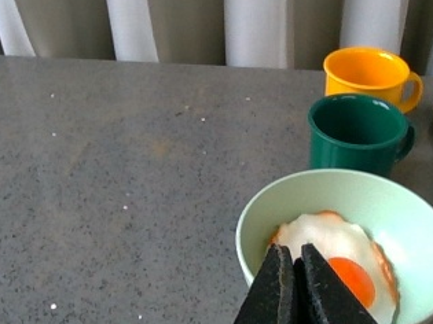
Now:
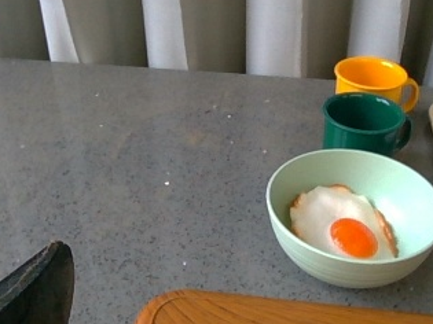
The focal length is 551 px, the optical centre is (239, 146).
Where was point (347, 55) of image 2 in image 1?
[339, 44]
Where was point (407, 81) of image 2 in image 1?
[409, 77]
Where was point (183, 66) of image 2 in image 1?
[153, 58]
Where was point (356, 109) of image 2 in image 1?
[349, 117]
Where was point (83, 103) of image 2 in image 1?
[36, 107]
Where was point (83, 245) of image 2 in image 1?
[18, 293]
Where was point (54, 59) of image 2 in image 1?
[7, 53]
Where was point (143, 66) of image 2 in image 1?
[108, 58]
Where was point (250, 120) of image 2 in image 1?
[228, 123]
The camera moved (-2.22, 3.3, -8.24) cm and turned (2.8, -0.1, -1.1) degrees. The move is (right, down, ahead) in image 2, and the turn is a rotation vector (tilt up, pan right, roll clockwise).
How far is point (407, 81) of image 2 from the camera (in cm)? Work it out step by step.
Same point in image 1: (409, 77)
Lens distortion: small
Corrected for the turn = (409, 77) rotated by (-2.8, 0.1, 1.1) degrees = (410, 107)
Disparity in y = 107 − 81 = 26 px
Pixels from centre = 107 − 146 = -39 px
Depth = (focal length × move down − pixels from centre × move ahead) / disparity = (551 × 3.3 − (-39) × (-8.24)) / 26 = (1818.3 − 321.36) / 26 = 1496.94 / 26 = 57.6 cm
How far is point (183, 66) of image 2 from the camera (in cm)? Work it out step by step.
Same point in image 1: (153, 58)
Lens distortion: small
Corrected for the turn = (153, 58) rotated by (-2.8, 0.1, 1.1) degrees = (156, 84)
Disparity in x = 156 − 183 = -27 px
Pixels from centre = 156 − 239 = -83 px
Depth = (focal length × move right − pixels from centre × move ahead) / disparity = (551 × (-2.22) − (-83) × (-8.24)) / (-27) = (-1223.22 − 683.92) / (-27) = -1907.14 / (-27) = 70.6 cm
